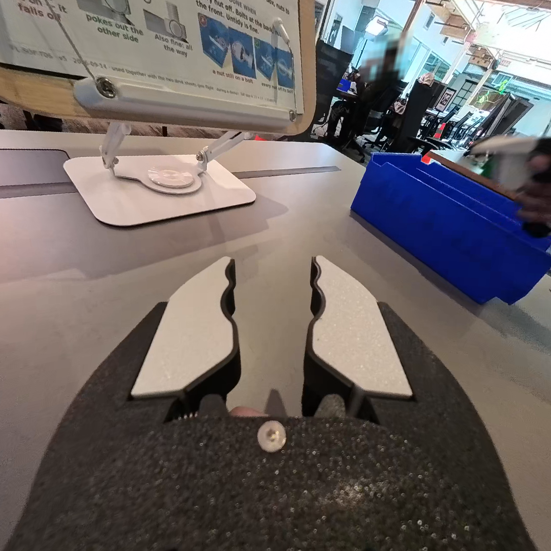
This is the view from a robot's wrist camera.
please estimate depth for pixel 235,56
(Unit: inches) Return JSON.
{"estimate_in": 9.1}
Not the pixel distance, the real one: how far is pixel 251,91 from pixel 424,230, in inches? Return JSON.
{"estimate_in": 12.3}
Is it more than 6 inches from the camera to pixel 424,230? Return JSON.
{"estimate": true}
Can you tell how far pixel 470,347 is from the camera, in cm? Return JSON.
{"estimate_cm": 27.7}
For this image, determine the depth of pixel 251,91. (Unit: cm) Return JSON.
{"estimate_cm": 25.1}
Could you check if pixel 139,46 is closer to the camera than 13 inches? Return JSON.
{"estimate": true}
